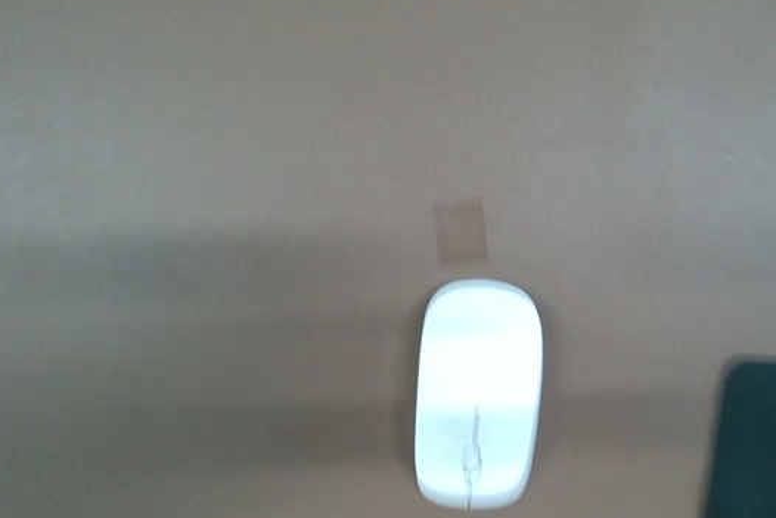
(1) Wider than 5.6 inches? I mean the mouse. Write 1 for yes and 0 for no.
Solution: 0
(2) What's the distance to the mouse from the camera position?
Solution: 11.1 inches
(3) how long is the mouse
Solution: 4.6 inches
